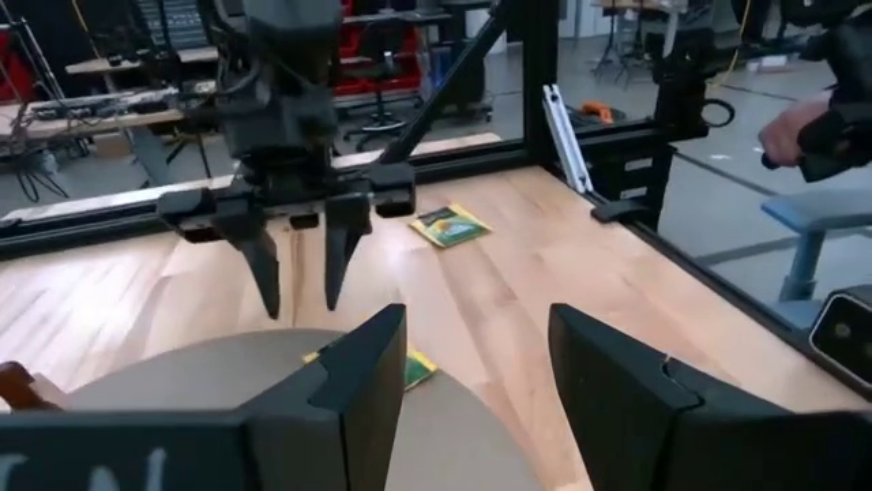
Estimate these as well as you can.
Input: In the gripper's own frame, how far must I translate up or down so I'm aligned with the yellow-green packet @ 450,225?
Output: down: 3.3 inches
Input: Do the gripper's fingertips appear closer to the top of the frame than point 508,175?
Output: no
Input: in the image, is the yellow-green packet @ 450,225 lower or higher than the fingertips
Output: higher
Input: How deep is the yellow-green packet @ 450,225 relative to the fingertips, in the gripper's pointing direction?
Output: roughly 14.4 inches
